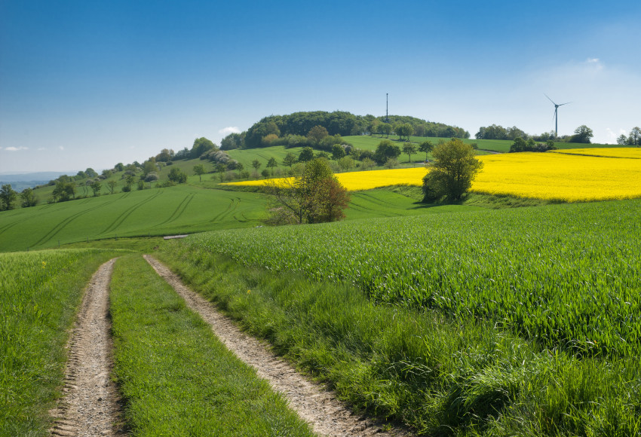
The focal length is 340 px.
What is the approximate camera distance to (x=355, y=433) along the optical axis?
4.31 metres

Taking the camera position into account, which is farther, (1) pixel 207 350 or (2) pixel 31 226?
(2) pixel 31 226

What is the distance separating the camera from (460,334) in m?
5.04

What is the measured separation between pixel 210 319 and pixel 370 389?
19.3 ft

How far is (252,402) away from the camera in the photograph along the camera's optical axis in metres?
4.81

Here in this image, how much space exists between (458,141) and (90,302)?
56374 millimetres

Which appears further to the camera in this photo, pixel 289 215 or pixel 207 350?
pixel 289 215

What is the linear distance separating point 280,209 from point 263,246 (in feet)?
102

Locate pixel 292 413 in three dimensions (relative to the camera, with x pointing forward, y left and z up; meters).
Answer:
(4.62, 0.38, -2.63)

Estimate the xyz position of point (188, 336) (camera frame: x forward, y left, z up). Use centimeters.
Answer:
(771, 296, -266)

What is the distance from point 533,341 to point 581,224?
15450 millimetres

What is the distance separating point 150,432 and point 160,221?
67532mm

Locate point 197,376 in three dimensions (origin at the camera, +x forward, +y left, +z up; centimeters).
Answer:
(571, 206, -263)

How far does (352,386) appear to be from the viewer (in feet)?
16.9

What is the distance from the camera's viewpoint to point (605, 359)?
13.9ft

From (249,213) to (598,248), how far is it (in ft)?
184

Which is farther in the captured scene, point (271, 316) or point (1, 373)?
point (271, 316)

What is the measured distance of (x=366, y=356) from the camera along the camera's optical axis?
5.86m

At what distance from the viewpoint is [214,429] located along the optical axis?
430 centimetres

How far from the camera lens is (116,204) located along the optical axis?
79.4m

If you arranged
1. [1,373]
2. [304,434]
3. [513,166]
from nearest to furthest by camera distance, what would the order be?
[304,434], [1,373], [513,166]

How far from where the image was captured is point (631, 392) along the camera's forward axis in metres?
3.47

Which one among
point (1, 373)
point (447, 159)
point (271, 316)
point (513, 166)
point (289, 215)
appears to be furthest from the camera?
point (513, 166)
